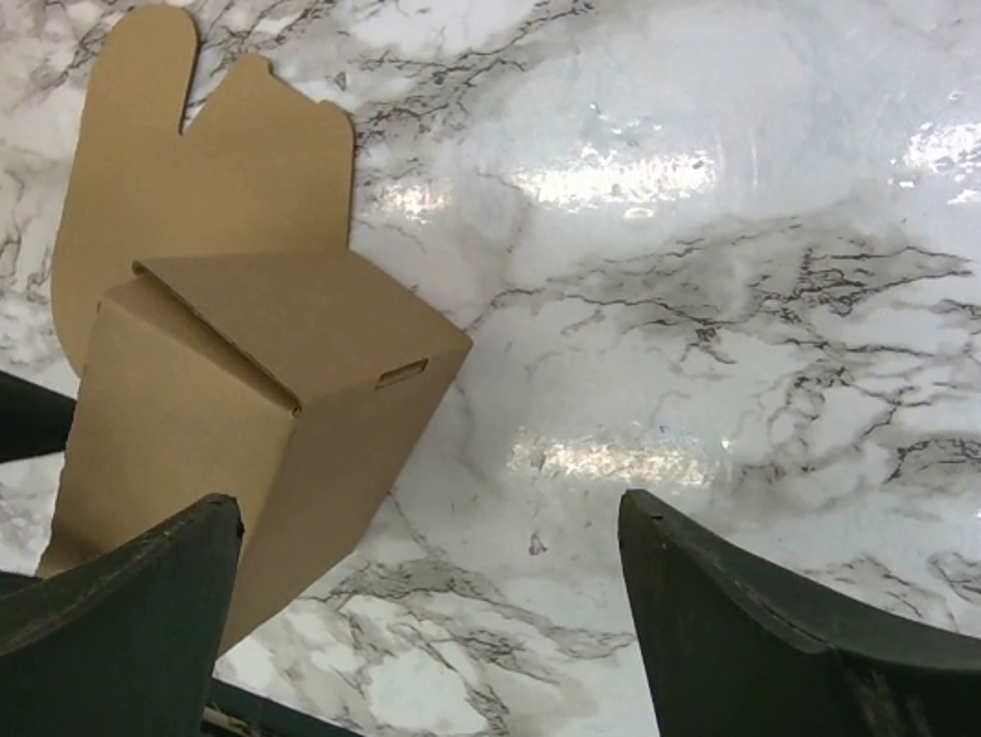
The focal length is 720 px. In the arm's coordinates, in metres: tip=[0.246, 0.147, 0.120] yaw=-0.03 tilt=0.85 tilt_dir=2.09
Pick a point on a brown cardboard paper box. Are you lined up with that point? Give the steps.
Brown cardboard paper box: pixel (259, 366)
Spot straight below the gripper: (600, 420)
Error right in the picture: about -0.049 m
Error up in the picture: about 0.027 m
Picture right, in the arm's axes = (cos(yaw), sin(yaw)) = (cos(-0.03), sin(-0.03)) = (1.000, -0.030)
Picture up, in the arm's axes = (-sin(yaw), cos(yaw)) = (0.030, 1.000)
Move = error right * picture right + error up * picture up = -0.049 * (1.000, -0.030) + 0.027 * (0.030, 1.000) = (-0.048, 0.028) m
New position = tip + move = (0.246, 0.147) + (-0.048, 0.028) = (0.198, 0.175) m
Length of the move = sqrt((-0.048)^2 + 0.028^2) = 0.056 m
Lined up (within 0.02 m)? 0.056 >= 0.02, so no
